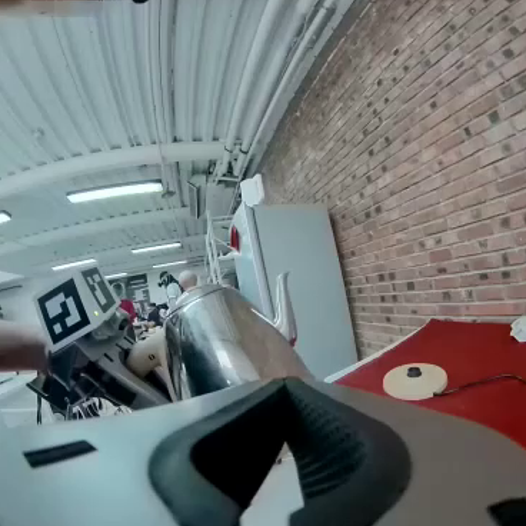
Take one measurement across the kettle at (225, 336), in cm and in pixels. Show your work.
True span ≈ 15.4 cm
Endpoints: (164, 347), (295, 324)
Apparent span = √((295 - 164)² + (347 - 324)²) = 133 px
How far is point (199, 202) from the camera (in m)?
3.251
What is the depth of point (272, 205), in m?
1.199
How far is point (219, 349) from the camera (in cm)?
18.9
